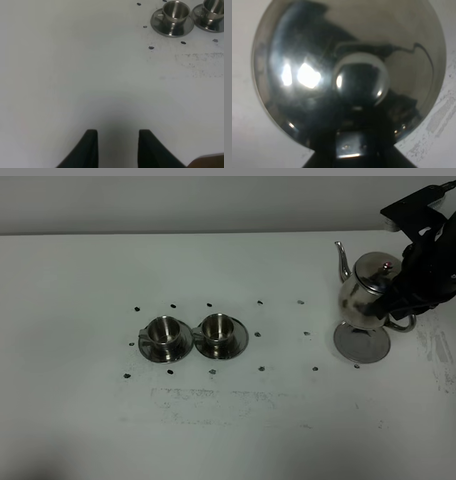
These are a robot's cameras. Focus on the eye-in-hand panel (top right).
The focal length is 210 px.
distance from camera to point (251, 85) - 27.3 centimeters
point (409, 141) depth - 29.1 centimeters
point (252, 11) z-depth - 26.0 centimeters
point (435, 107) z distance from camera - 28.6 centimeters
